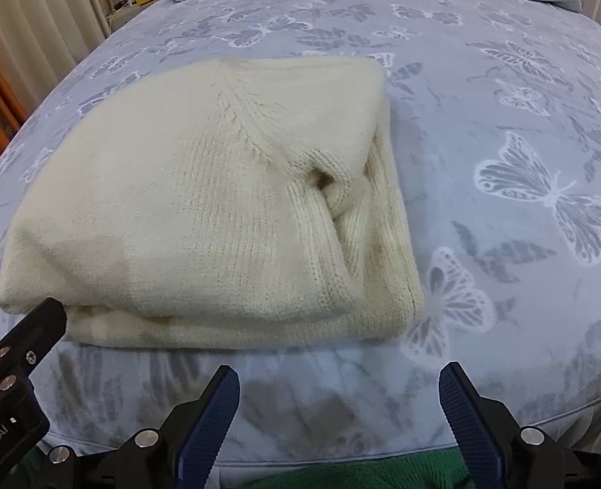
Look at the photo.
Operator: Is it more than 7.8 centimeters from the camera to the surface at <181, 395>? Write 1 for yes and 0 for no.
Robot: 1
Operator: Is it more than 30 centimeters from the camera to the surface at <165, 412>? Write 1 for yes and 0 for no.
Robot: 0
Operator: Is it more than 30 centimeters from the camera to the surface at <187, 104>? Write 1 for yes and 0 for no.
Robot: 0
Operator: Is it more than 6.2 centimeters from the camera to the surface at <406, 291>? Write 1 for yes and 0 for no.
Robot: 1
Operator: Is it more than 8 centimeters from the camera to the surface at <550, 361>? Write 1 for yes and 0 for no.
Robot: 1
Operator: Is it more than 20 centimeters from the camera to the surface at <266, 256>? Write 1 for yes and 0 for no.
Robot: 0
